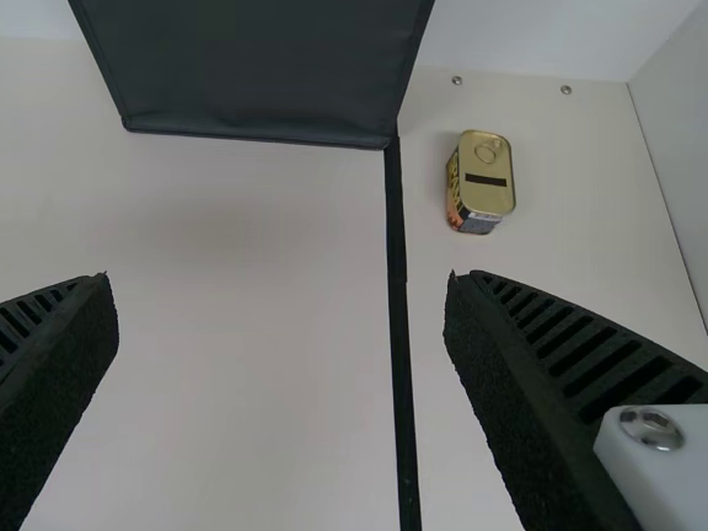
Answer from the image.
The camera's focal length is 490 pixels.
Question: Give me the width of the can, please. (in metres) Format: JSON
Answer: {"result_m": 0.063}

Question: please estimate depth for the can
(in metres) Format: JSON
Answer: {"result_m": 0.481}

Question: From end to end, how long is the can? (in metres) Format: JSON
Answer: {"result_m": 0.108}

